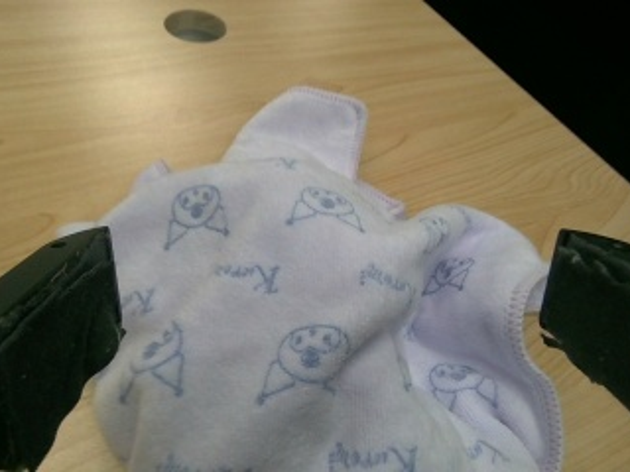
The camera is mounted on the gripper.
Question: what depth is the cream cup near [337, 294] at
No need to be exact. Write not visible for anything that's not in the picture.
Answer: not visible

Question: How far into the scene is the point at [310, 44], counting from the camera? No need to be exact.
Answer: Approximately 14 inches.

Question: I'd like to know the distance between the point at [197, 262] and the point at [489, 118]. No need to be exact.
Answer: Around 11 inches.

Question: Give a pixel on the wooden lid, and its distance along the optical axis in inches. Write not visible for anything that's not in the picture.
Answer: not visible

Question: Where in the image do you see the cloth, and how far from the camera (in inches)? Write not visible for anything that's not in the picture.
Answer: [312, 303], 5 inches

